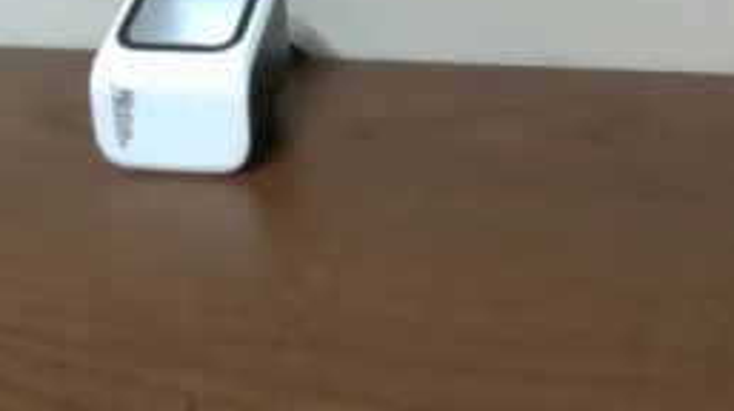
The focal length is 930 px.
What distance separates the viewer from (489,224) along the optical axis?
0.447 meters

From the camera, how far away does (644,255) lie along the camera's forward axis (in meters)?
0.418

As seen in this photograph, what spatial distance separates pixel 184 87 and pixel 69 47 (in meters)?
0.236

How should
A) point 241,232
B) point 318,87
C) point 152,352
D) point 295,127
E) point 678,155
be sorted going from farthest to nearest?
point 318,87
point 295,127
point 678,155
point 241,232
point 152,352

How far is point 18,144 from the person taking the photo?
1.791 ft

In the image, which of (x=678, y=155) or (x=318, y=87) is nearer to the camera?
(x=678, y=155)

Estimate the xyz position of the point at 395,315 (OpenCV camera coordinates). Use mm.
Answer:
(12, 46, 391)

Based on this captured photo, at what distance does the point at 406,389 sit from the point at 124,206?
0.658ft

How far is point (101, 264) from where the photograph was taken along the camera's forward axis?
1.430 ft

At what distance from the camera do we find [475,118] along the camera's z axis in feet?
1.789

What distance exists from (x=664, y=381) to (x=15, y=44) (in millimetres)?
532

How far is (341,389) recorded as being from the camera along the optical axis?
0.354 meters

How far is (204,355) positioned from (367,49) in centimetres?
30.6

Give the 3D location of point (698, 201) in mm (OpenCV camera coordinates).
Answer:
(165, -2, 454)

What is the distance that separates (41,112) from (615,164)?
350 mm

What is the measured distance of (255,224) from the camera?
18.04 inches

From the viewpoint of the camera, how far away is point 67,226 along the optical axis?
465mm

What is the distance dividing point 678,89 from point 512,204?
0.175m

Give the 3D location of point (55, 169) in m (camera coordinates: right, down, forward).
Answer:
(-0.172, -0.020, 0.519)

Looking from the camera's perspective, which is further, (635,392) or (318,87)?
(318,87)

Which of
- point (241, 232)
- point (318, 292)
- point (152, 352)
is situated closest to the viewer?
point (152, 352)

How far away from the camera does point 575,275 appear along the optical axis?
1.339 feet
